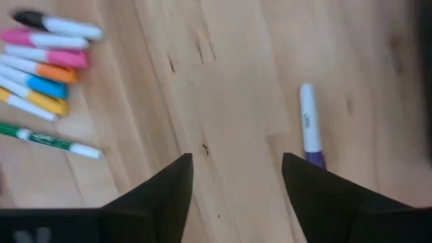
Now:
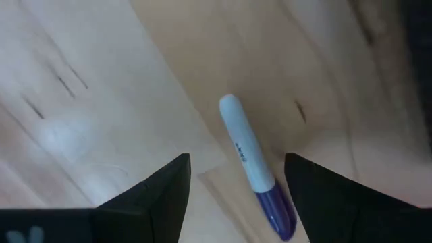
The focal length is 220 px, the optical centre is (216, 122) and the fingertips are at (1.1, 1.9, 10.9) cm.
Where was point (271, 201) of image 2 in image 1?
[316, 160]
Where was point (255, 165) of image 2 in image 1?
[313, 132]
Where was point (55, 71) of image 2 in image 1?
[197, 41]
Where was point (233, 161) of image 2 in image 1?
[295, 130]
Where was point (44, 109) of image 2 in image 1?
[178, 67]
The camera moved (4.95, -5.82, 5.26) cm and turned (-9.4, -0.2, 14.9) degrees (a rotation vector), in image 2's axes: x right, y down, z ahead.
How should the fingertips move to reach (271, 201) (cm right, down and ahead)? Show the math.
In image 1: (316, 160)
Lens distortion: small
Corrected for the turn = (316, 160) rotated by (9.4, 0.2, -14.9) degrees = (318, 97)
Shift in y = 97 − 201 = -104 px
Pixels from centre = 97 − 122 = -25 px
Depth = (focal length × move down − pixels from centre × move ahead) ÷ shift = (220 × (-5.82) − (-25) × 5.26) ÷ (-104) = (-1280.4 − (-131.5)) ÷ (-104) = -1148.9 ÷ (-104) = 11.0 cm
Right of the camera = (x − centre x) × depth ÷ focal length = (271 − 216) × 11.0 ÷ 220 = 2.8 cm
Down from the camera = (y − centre y) × depth ÷ focal length = (201 − 122) × 11.0 ÷ 220 = 4.0 cm
Offset = (right, down, depth) − fingertips = (2.8, 4.0, 11.0) − (1.1, 1.9, 10.9) = (1.7, 2.1, 0.1) cm
Is that point where the fingertips would close? no
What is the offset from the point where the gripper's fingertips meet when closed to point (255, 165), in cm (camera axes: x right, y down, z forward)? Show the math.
In image 1: (313, 132)
Lens distortion: small
Corrected for the turn = (313, 132) rotated by (9.4, 0.2, -14.9) degrees = (310, 70)
Shift in y = 70 − 165 = -95 px
Pixels from centre = 70 − 122 = -52 px
Depth = (focal length × move down − pixels from centre × move ahead) ÷ shift = (220 × (-5.82) − (-52) × 5.26) ÷ (-95) = (-1280.4 − (-273.52)) ÷ (-95) = -1006.88 ÷ (-95) = 10.6 cm
Right of the camera = (x − centre x) × depth ÷ focal length = (255 − 216) × 10.6 ÷ 220 = 1.9 cm
Down from the camera = (y − centre y) × depth ÷ focal length = (165 − 122) × 10.6 ÷ 220 = 2.1 cm
Offset = (right, down, depth) − fingertips = (1.9, 2.1, 10.6) − (1.1, 1.9, 10.9) = (0.8, 0.2, -0.3) cm
Is that point where the fingertips would close? yes
